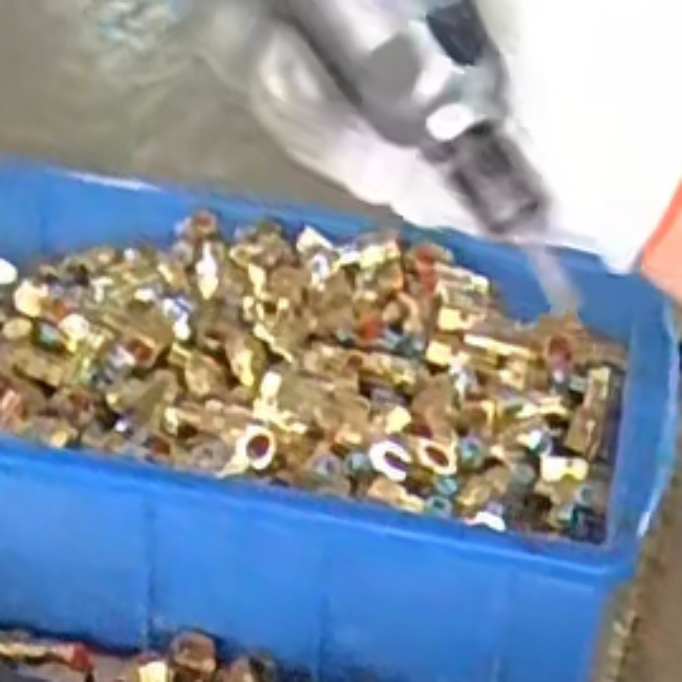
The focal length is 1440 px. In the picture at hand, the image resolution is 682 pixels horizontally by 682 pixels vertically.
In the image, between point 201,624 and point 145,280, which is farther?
point 145,280

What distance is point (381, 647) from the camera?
432 mm

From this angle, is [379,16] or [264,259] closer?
[379,16]

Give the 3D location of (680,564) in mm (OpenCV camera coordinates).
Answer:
(129, 85, 540)

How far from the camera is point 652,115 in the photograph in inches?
18.05

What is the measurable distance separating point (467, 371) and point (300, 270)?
0.306ft

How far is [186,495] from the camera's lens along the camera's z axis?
1.368 feet

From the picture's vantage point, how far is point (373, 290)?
0.550 meters

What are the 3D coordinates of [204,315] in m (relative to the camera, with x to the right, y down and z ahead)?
(-0.052, -0.009, 0.545)

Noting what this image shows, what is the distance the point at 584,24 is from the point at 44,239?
276 mm

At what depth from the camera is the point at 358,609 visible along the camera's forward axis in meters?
0.426

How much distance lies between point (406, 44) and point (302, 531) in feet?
0.460

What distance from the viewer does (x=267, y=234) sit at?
0.574 m

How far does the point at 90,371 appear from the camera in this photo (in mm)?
517

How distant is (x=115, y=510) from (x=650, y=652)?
194 millimetres

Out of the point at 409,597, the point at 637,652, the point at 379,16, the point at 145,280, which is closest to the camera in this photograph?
the point at 379,16

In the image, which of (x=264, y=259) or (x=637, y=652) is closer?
(x=637, y=652)

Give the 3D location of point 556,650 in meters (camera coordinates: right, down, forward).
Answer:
(0.063, 0.090, 0.413)

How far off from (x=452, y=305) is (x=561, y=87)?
0.106 m

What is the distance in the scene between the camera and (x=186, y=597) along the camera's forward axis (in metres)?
0.439

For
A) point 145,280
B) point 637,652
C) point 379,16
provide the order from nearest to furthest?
1. point 379,16
2. point 637,652
3. point 145,280

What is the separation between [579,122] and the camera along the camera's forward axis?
47.5 centimetres
